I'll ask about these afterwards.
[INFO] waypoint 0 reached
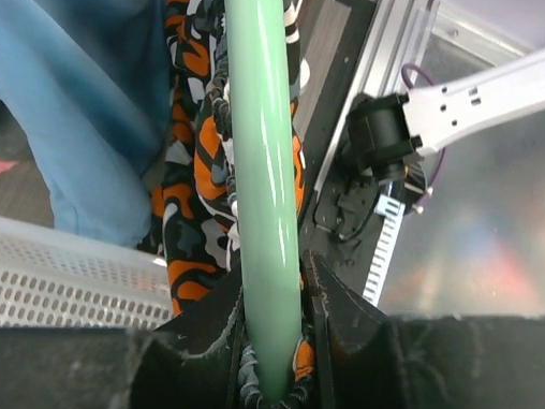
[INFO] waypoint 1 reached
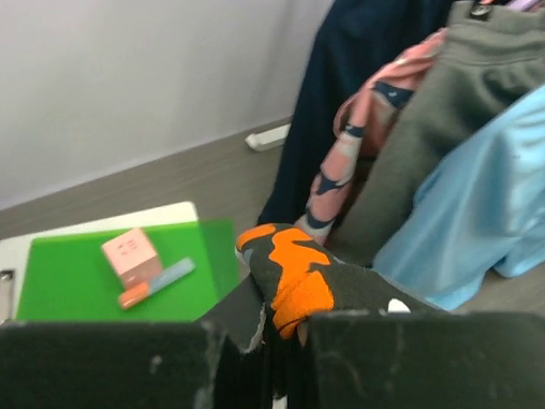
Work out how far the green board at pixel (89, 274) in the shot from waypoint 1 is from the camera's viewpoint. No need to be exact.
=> About 648 mm.
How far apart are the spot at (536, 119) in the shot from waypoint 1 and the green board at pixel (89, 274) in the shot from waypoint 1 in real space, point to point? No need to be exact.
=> It comes to 610 mm.
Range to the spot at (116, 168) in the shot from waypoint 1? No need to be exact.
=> 774 mm or so.
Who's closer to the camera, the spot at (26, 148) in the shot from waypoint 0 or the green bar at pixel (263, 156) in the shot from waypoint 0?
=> The green bar at pixel (263, 156) in the shot from waypoint 0 is closer.
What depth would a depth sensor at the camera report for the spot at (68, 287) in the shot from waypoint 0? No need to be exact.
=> It's roughly 465 mm from the lens.
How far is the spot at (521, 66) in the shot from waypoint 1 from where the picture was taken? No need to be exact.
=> I'd estimate 379 mm.
